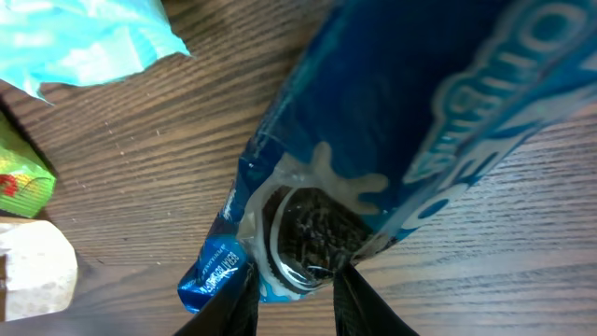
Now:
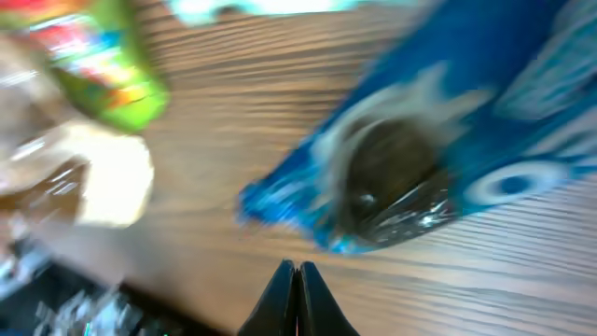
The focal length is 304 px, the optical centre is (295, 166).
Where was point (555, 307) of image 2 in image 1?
[458, 281]
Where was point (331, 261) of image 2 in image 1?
hidden
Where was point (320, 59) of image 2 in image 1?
[176, 109]
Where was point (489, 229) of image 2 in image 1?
hidden
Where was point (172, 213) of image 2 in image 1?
[109, 284]
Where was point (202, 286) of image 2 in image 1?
out of view
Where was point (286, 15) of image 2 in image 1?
[132, 75]
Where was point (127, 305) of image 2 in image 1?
out of view
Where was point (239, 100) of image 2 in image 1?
[124, 161]
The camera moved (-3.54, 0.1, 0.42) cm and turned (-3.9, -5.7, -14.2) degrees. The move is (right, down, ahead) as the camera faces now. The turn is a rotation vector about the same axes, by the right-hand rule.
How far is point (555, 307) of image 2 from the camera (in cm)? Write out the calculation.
Match in image 1: (458, 281)
Lens distortion: small
Corrected for the turn = (458, 281) rotated by (3.9, 5.7, 14.2) degrees = (461, 304)
Parallax in x = 461 - 555 = -94 px
Pixels from centre = 461 - 295 = 166 px
Depth = (focal length * move right - pixels from centre * move ahead) / parallax = (304 * (-3.54) - 166 * 0.42) / (-94) = (-1076.16 - 69.72) / (-94) = -1145.88 / (-94) = 12.2 cm
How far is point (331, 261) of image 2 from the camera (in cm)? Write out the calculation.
Match in image 1: hidden, so can't triangulate
Estimated depth ≈ 17.5 cm
